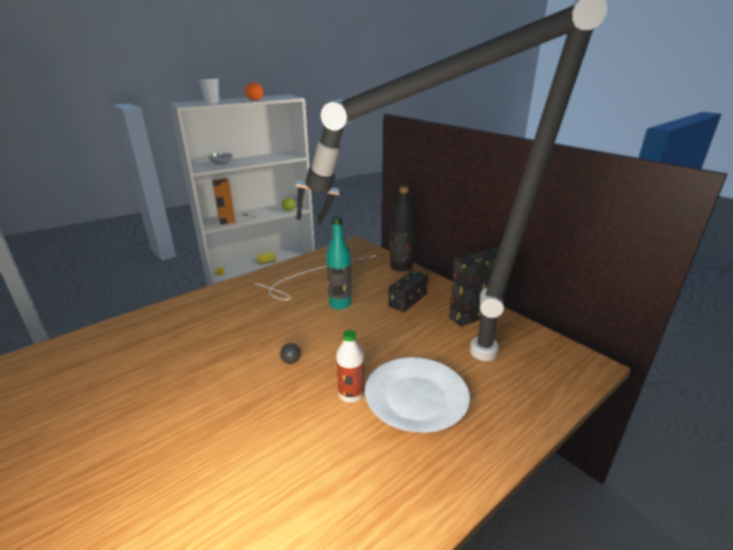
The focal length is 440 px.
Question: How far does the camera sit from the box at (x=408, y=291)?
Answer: 1.37 m.

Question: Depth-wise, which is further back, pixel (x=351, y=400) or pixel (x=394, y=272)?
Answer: Pixel (x=394, y=272).

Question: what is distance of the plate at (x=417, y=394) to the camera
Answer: 1.07 m.

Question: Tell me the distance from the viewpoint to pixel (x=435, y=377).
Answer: 1.12 m.

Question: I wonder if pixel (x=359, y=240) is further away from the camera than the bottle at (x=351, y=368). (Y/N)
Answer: Y.

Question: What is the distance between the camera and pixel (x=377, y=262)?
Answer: 1.70 m.

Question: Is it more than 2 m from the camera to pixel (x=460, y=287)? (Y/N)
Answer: N.

